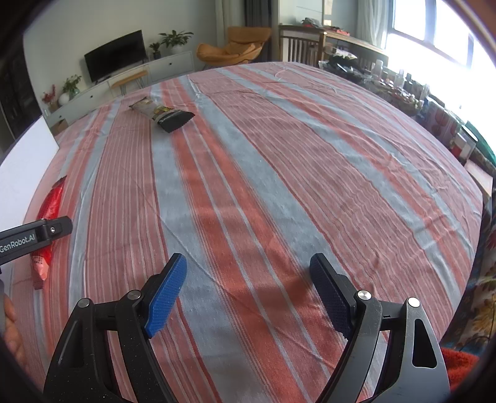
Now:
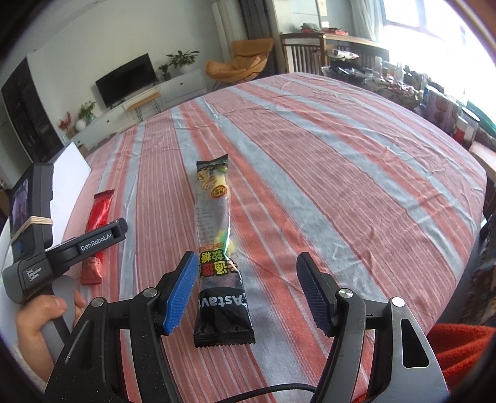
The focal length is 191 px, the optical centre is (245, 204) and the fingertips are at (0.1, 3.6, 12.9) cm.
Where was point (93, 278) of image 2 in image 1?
[38, 281]
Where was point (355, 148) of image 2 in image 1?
[358, 151]
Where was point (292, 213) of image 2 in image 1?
[280, 226]
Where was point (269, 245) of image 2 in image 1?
[247, 269]
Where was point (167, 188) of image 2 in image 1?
[128, 178]
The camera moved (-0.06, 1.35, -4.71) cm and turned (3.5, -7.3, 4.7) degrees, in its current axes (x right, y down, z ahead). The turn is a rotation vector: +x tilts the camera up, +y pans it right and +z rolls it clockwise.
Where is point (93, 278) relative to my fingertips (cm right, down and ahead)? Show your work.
In image 1: (38, 281)
Lens distortion: too large to triangulate
Depth by eye ≈ 15.3 cm
Right of the camera ≈ -17.2 cm
Down from the camera ≈ 8.3 cm
Offset = (right, down, depth) - fingertips = (-17.2, 8.3, 15.3) - (0.1, 3.6, 12.9) = (-17.3, 4.7, 2.4) cm
Between the fingers? no
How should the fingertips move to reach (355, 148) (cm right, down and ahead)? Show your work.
In image 1: (358, 151)
Lens distortion: too large to triangulate
Depth by eye ≈ 22.4 cm
Right of the camera ≈ 15.2 cm
Down from the camera ≈ -7.7 cm
Offset = (right, down, depth) - fingertips = (15.2, -7.7, 22.4) - (0.1, 3.6, 12.9) = (15.1, -11.3, 9.5) cm
Between the fingers? no
